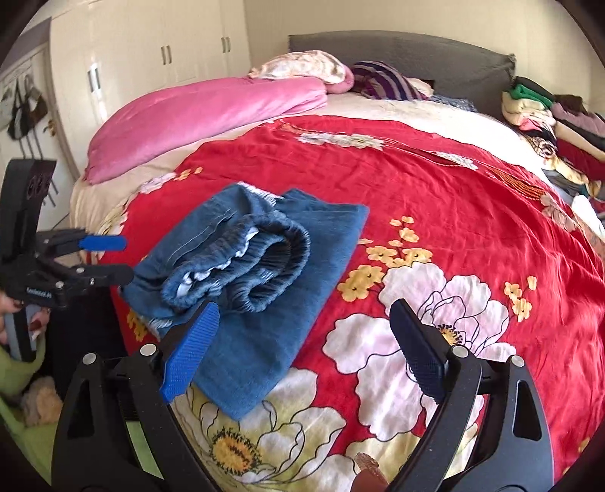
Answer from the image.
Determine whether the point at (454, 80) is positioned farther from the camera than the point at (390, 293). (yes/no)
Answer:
yes
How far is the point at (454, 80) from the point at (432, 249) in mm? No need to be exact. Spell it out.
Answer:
one thousand nine hundred forty millimetres
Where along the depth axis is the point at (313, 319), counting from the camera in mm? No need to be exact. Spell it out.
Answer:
one hundred seventy-four millimetres
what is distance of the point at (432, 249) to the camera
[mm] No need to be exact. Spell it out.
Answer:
two hundred twenty-two millimetres
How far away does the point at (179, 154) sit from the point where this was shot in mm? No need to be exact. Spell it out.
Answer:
five hundred seventy-four millimetres
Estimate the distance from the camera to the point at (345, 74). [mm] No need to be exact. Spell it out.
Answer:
one thousand two hundred twenty millimetres
